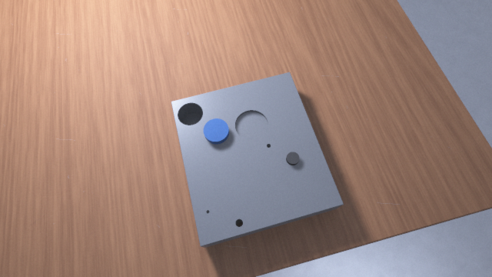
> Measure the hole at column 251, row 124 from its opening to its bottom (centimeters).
0.5
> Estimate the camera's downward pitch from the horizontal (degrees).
67
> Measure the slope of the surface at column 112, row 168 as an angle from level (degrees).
0
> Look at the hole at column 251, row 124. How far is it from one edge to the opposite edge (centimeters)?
4.9
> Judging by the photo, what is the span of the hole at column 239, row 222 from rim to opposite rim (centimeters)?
1.0
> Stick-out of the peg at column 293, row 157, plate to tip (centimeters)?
0.7
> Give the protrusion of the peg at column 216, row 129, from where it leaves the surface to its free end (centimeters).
1.0
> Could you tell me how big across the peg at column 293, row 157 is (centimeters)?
1.8
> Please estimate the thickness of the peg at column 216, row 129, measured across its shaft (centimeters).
3.6
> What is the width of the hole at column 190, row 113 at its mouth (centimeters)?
3.8
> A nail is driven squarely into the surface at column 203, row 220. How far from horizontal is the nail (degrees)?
90
